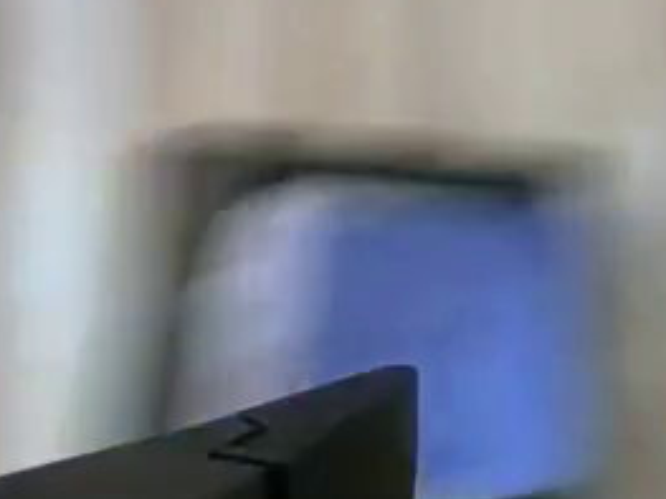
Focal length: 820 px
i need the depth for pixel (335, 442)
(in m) Approximately 0.076 m.
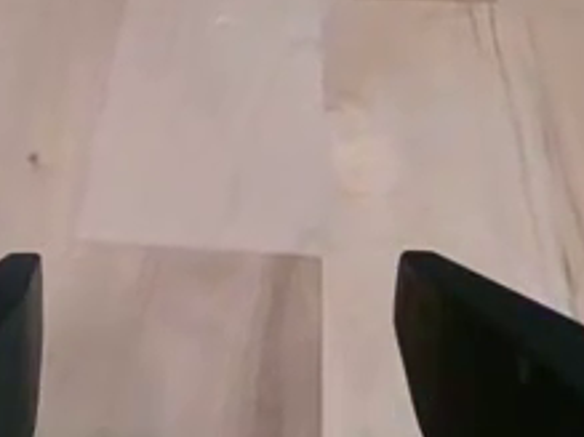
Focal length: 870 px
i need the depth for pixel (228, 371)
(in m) Approximately 0.136 m.
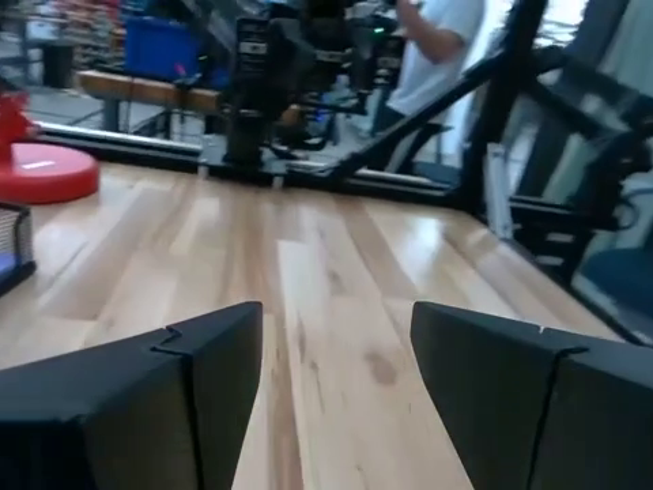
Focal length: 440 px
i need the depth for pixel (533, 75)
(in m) Approximately 0.689 m.
